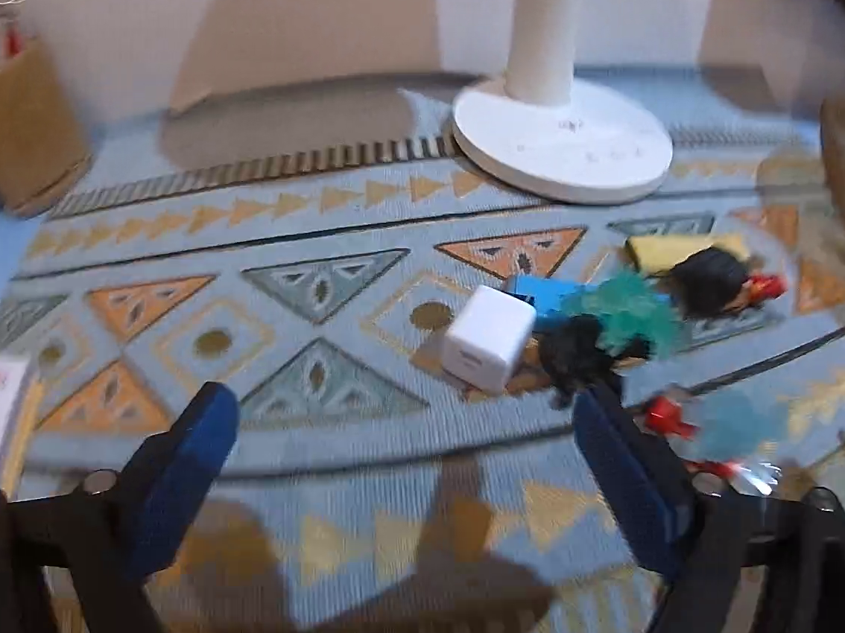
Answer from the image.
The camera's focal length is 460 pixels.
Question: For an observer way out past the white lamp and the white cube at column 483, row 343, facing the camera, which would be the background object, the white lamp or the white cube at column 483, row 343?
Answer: the white cube

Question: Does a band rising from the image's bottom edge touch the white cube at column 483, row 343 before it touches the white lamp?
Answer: yes

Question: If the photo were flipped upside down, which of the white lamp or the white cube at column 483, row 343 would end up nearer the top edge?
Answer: the white cube

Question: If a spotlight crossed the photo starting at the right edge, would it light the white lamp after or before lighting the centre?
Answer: before

